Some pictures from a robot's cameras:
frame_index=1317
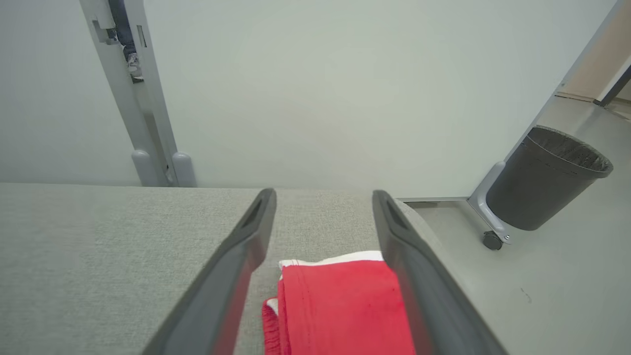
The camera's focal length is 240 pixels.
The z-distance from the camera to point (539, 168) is 72.3 cm.
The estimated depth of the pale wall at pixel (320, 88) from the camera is 53.0 cm.
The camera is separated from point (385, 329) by 18.5 cm.
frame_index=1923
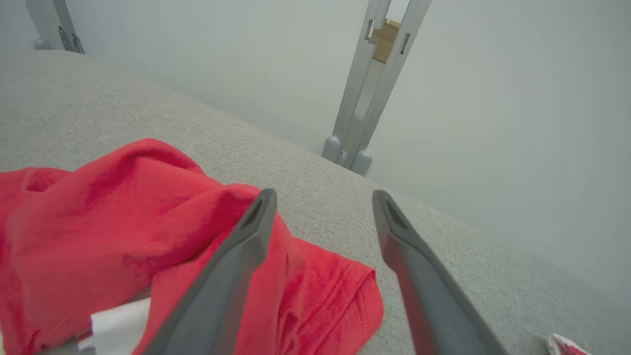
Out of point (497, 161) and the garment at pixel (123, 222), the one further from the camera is point (497, 161).
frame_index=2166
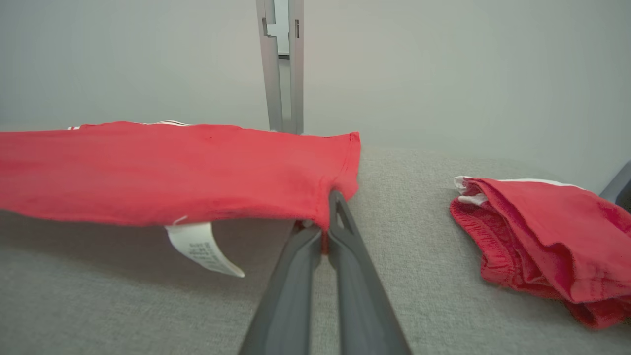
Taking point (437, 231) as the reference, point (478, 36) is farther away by 28.1 cm.
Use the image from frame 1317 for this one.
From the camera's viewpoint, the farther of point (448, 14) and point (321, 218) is point (448, 14).
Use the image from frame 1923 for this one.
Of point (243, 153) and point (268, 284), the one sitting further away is point (243, 153).
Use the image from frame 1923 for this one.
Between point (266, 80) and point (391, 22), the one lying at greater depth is point (266, 80).
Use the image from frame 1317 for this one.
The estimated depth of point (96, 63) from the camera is 43.1 cm.
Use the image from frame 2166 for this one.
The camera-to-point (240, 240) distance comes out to 19.6 cm.
